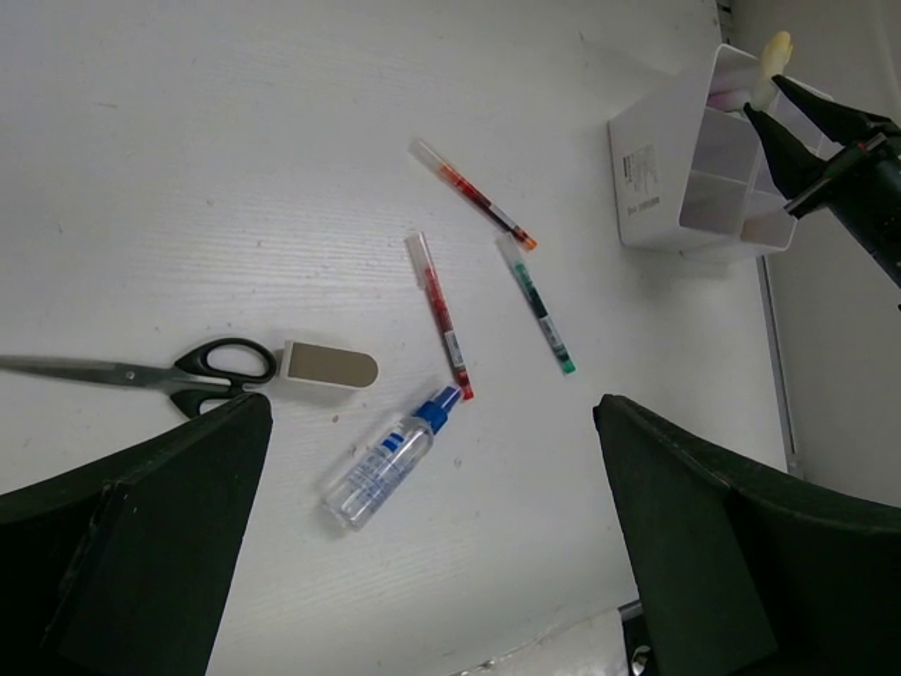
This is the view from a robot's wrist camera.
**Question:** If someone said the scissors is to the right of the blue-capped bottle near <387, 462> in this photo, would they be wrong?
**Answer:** yes

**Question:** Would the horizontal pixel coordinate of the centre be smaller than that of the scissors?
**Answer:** no

